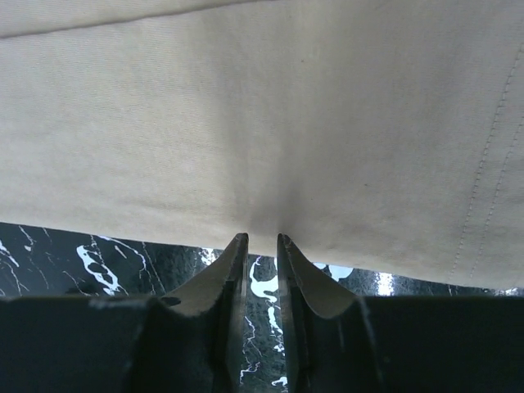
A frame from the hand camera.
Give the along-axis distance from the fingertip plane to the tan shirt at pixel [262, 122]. 2.7 cm.
